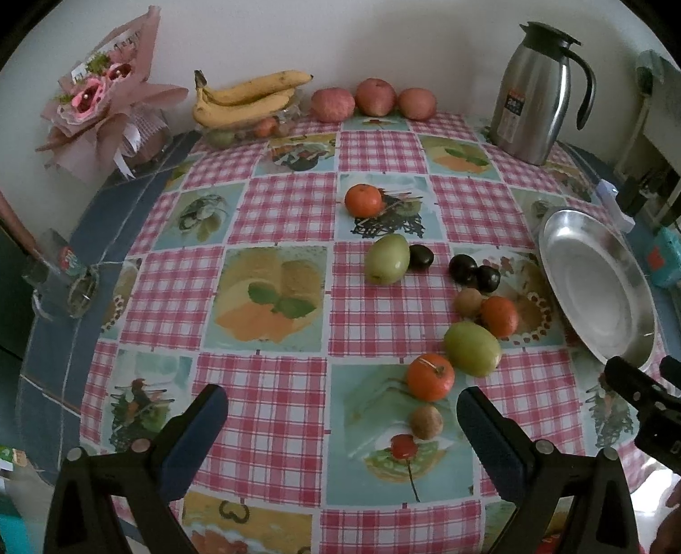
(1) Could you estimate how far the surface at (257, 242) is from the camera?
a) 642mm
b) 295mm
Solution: b)
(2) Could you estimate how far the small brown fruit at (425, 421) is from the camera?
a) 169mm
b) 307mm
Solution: a)
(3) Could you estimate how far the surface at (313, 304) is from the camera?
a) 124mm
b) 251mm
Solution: b)
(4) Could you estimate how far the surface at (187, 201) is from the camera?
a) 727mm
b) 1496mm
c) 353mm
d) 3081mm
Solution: c)
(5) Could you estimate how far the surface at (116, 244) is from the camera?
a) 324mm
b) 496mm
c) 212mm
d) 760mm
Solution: a)
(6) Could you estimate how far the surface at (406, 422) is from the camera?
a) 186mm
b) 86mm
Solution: a)
